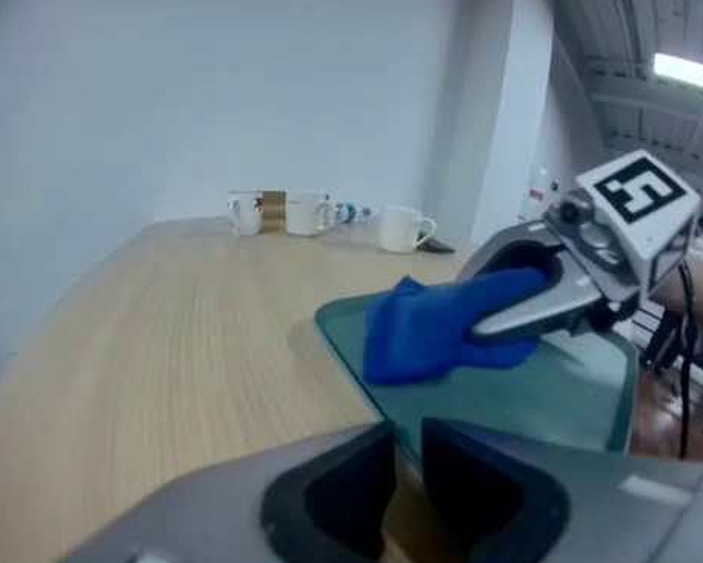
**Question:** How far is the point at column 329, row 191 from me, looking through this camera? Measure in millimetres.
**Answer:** 928 millimetres.

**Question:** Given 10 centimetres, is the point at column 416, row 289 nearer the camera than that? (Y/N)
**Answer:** N.

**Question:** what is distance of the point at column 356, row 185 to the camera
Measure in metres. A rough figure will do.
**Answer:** 0.96 metres.

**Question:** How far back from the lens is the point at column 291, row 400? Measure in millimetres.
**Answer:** 130 millimetres.

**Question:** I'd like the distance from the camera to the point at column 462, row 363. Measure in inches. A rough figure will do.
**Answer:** 6 inches.

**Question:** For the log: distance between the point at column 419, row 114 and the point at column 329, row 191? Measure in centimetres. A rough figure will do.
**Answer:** 57 centimetres.

